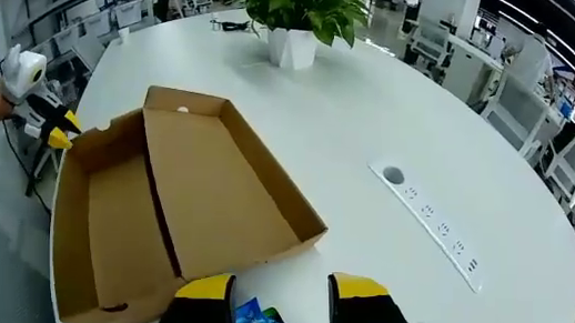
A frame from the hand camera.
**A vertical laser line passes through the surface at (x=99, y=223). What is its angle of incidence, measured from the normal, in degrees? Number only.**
1

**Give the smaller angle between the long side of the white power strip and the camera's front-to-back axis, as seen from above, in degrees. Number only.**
35

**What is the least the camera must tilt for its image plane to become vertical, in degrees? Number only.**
46

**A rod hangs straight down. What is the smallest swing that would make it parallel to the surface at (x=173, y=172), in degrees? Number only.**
58

